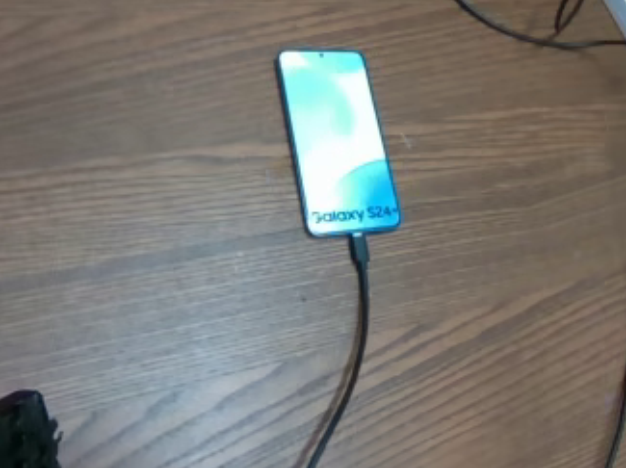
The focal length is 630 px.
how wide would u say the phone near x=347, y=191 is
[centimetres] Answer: I'd say 7.5 cm.
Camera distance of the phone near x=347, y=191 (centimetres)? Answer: About 47.6 cm from the camera.
